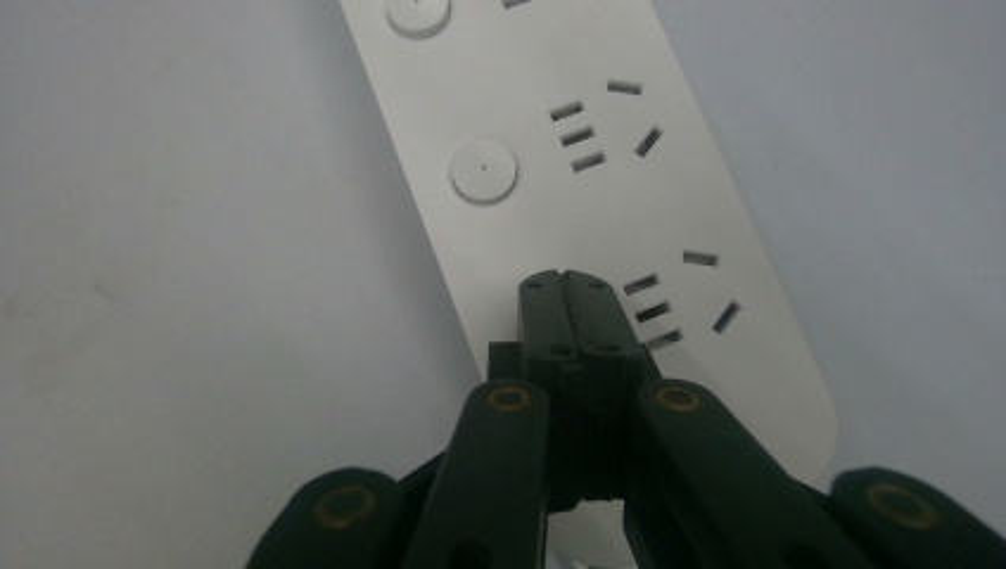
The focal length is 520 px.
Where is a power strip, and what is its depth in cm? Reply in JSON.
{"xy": [568, 174], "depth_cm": 11.2}
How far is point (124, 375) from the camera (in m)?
0.136
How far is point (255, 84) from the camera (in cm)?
14.8
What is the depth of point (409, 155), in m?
0.113
